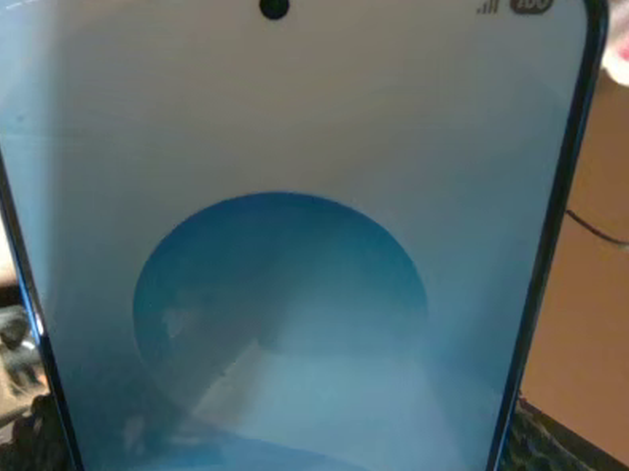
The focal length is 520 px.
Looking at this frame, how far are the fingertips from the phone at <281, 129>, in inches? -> 2 in.
